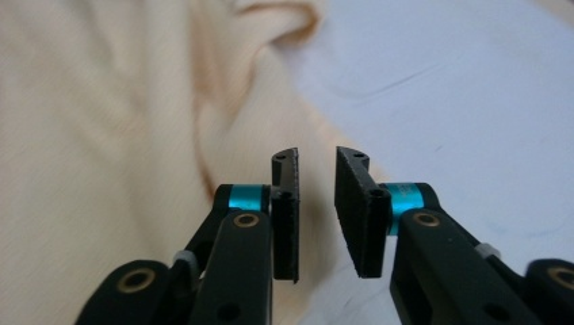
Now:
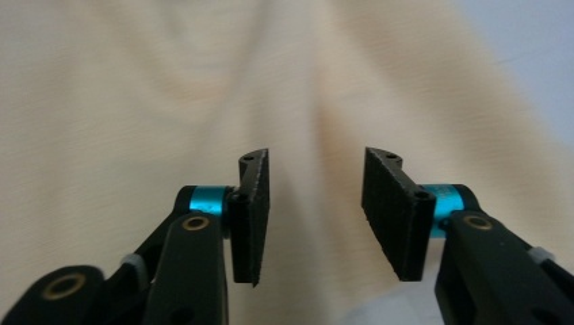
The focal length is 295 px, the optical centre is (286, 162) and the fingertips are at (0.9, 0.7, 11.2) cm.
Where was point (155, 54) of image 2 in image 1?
[84, 80]
